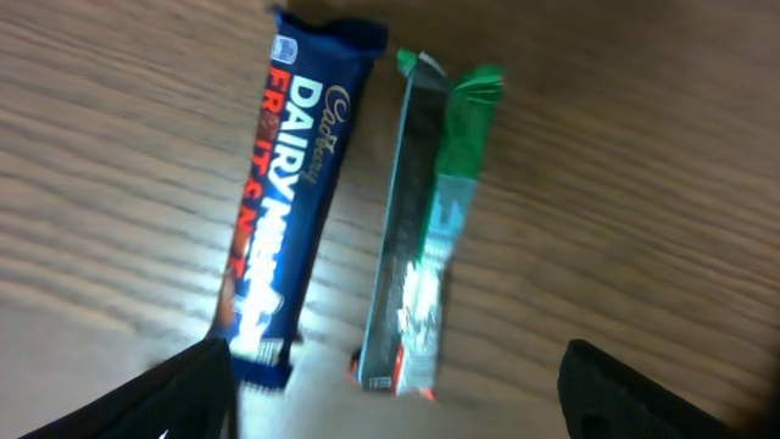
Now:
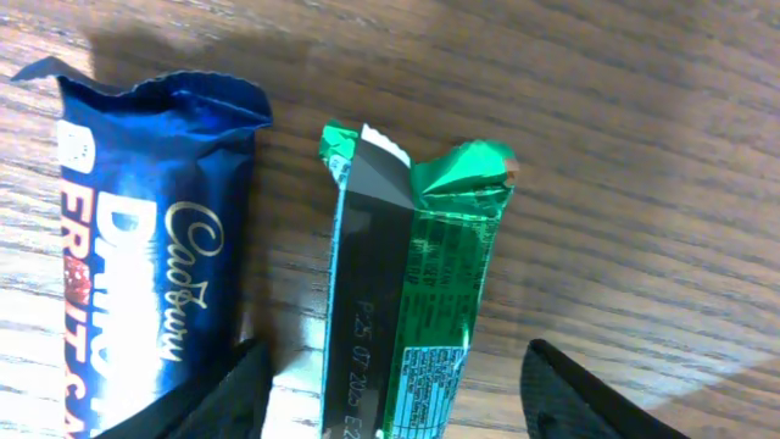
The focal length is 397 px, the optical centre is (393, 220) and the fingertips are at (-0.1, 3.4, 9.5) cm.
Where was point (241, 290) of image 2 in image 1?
[347, 146]
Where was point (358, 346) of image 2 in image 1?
[411, 173]
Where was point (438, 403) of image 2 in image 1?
[455, 214]
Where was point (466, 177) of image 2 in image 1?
[477, 83]
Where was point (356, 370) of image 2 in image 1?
[410, 189]
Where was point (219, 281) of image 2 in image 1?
[342, 138]
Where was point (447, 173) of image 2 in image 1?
[466, 81]
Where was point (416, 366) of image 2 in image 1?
[444, 188]
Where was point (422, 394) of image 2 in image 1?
[446, 206]
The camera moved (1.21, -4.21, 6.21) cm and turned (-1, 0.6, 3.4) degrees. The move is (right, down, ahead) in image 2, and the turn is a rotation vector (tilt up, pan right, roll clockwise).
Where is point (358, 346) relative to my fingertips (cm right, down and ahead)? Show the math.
Match in image 1: (411, 173)
Lens distortion: small
Without the rotation = (411, 173) rotated by (1, -0.6, -3.4) degrees = (404, 165)
Parallax in y = 165 - 346 = -181 px
Pixels from centre = 165 - 220 = -55 px
Depth = (focal length * move down - pixels from centre * move ahead) / parallax = (397 * (-4.21) - (-55) * 6.21) / (-181) = (-1671.37 - (-341.55)) / (-181) = -1329.82 / (-181) = 7.3 cm
Right of the camera = (x - centre x) * depth / focal length = (358 - 393) * 7.3 / 397 = -0.6 cm
Down from the camera = (y - centre y) * depth / focal length = (346 - 220) * 7.3 / 397 = 2.3 cm
From the fingertips = (right, down, depth) - fingertips = (-0.6, 2.3, 7.3) - (-0.1, 3.4, 9.5) = (-0.5, -1.1, -2.2) cm
Between the fingers? no
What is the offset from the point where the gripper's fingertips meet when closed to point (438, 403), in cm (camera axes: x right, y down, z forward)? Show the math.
Match in image 1: (455, 214)
Lens distortion: small
Without the rotation = (455, 214) rotated by (1, -0.6, -3.4) degrees = (450, 204)
Parallax in y = 204 - 403 = -199 px
Pixels from centre = 204 - 220 = -16 px
Depth = (focal length * move down - pixels from centre * move ahead) / parallax = (397 * (-4.21) - (-16) * 6.21) / (-199) = (-1671.37 - (-99.36)) / (-199) = -1572.01 / (-199) = 7.9 cm
Right of the camera = (x - centre x) * depth / focal length = (438 - 393) * 7.9 / 397 = 0.9 cm
Down from the camera = (y - centre y) * depth / focal length = (403 - 220) * 7.9 / 397 = 3.6 cm
From the fingertips = (right, down, depth) - fingertips = (0.9, 3.6, 7.9) - (-0.1, 3.4, 9.5) = (1.0, 0.2, -1.6) cm
Between the fingers? yes
